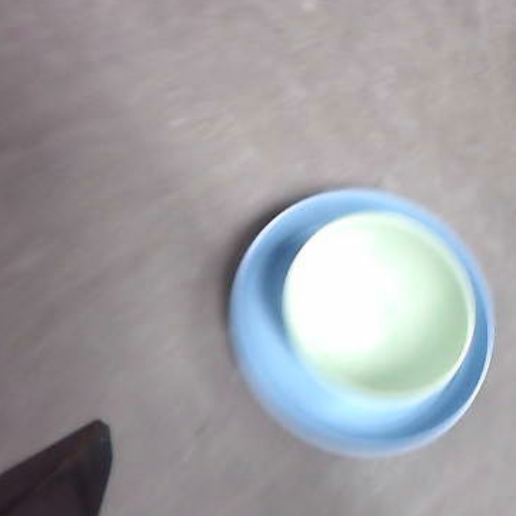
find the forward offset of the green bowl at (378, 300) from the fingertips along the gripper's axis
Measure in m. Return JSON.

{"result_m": 0.363}

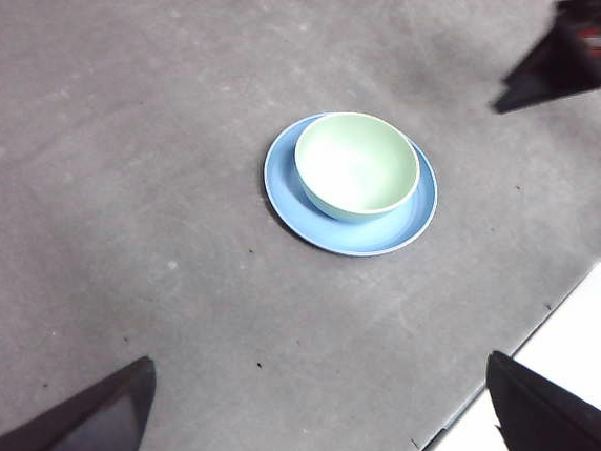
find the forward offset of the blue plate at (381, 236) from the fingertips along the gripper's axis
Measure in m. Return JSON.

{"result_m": 0.397}

